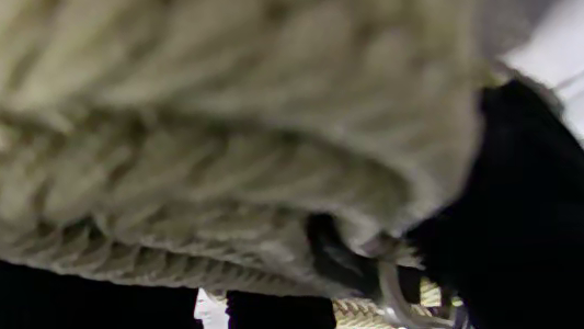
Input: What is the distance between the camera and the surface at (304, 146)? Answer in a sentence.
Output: In this image, the depth of the surface at (304, 146) is roughly 6.4cm.
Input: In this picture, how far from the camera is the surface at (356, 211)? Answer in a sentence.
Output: Looking through the camera, the surface at (356, 211) is about 7.0cm away.
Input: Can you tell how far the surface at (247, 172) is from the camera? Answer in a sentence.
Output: The surface at (247, 172) sits 6.2cm from the camera.
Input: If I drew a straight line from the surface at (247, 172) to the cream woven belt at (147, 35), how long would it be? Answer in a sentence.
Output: As the crow flies, the surface at (247, 172) to the cream woven belt at (147, 35) is 1.8cm.
